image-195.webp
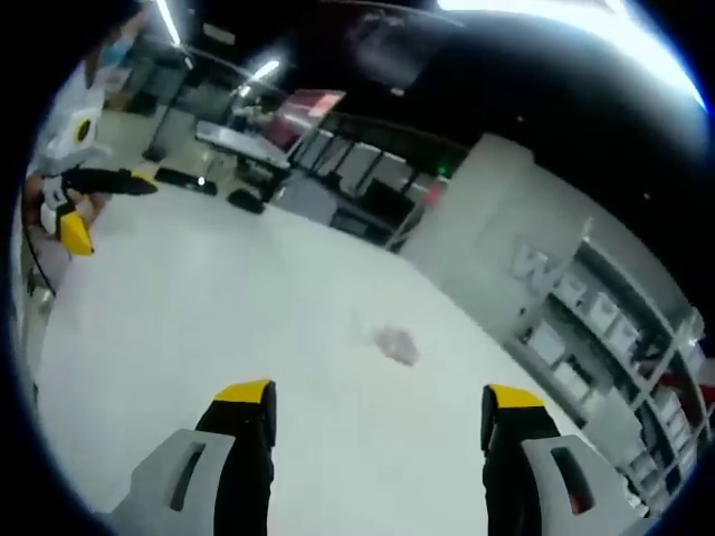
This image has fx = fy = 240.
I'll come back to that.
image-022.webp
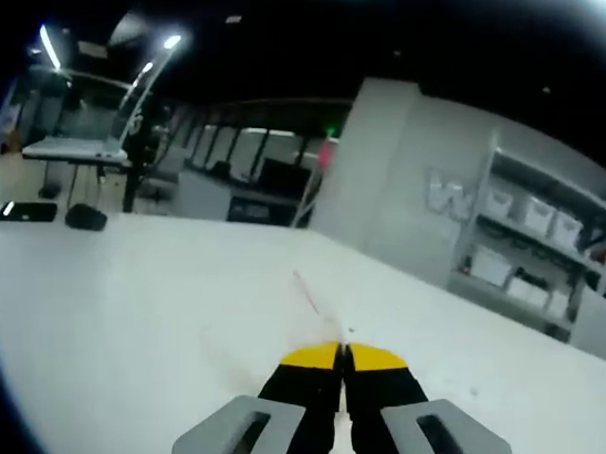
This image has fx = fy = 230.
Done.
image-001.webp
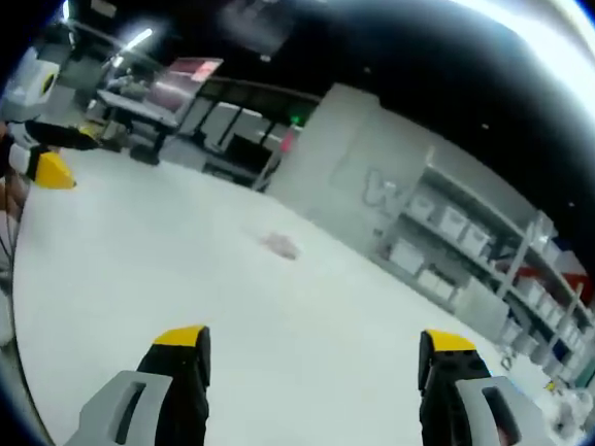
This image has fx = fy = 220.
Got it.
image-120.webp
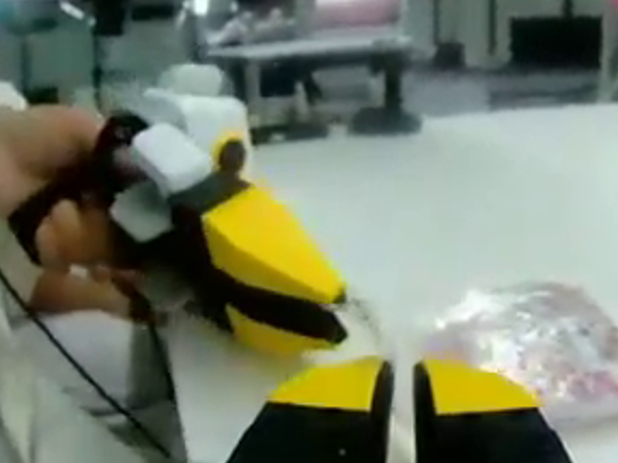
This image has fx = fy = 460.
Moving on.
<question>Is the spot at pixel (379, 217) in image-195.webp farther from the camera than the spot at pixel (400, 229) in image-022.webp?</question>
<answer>Yes.</answer>
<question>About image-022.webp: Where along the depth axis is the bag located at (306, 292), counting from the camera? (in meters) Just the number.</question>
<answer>0.412</answer>
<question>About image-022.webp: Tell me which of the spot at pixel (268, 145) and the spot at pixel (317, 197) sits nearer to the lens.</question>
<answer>spot at pixel (317, 197)</answer>
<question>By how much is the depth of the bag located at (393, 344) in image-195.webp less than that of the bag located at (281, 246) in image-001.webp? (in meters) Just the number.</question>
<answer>0.093</answer>
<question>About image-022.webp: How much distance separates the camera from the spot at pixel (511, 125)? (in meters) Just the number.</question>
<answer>1.783</answer>
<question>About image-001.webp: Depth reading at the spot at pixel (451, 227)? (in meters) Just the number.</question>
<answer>1.866</answer>
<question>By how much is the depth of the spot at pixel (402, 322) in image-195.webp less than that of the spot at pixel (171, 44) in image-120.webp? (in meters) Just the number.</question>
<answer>3.293</answer>
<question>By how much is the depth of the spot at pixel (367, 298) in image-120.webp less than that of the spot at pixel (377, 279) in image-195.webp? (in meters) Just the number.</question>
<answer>0.427</answer>
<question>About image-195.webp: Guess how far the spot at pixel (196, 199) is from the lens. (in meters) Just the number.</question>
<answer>0.368</answer>
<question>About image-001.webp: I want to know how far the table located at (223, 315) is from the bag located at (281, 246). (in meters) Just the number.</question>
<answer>0.277</answer>
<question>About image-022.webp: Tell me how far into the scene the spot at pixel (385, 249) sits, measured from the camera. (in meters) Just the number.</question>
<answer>2.521</answer>
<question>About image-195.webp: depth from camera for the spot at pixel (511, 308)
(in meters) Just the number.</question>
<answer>2.392</answer>
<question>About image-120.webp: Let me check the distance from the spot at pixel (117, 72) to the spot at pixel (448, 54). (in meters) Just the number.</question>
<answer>2.842</answer>
